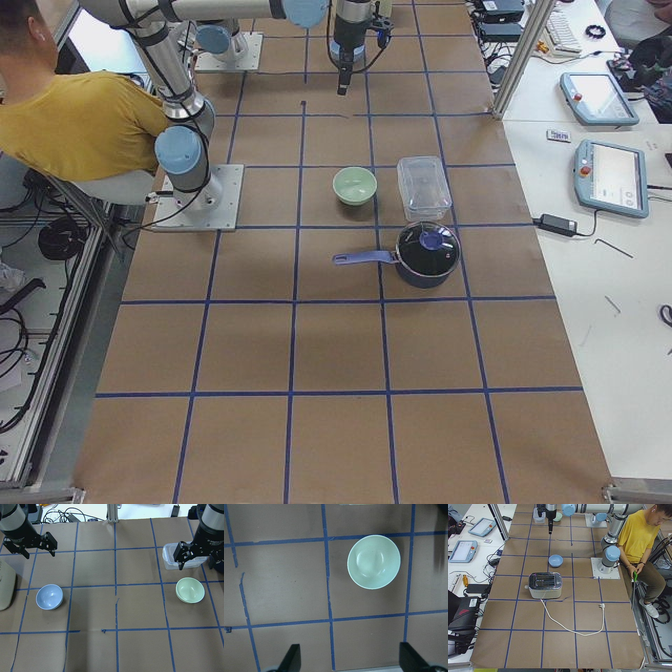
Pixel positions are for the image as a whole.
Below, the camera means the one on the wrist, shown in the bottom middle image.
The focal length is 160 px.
Is the breadth of the green bowl @ (x=374, y=561) smaller than 0.07 m?
=> No.
camera to the green bowl @ (x=374, y=561) distance pls
=> 0.456 m.
